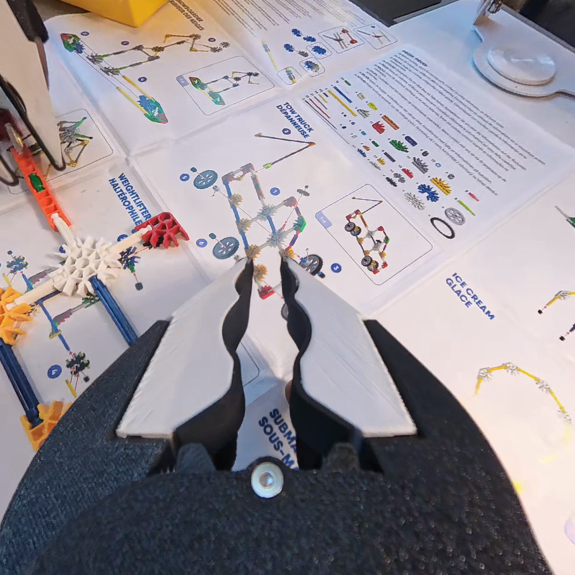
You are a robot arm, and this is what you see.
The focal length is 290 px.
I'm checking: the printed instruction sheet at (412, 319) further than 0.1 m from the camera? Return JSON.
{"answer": true}
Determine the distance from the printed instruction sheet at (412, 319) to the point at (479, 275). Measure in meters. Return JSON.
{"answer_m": 0.059}
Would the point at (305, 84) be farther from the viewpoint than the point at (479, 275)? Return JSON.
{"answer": true}
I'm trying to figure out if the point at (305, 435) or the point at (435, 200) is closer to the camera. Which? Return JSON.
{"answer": "point at (305, 435)"}
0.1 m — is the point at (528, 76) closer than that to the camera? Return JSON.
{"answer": false}
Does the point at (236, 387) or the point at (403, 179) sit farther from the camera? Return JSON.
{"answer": "point at (403, 179)"}
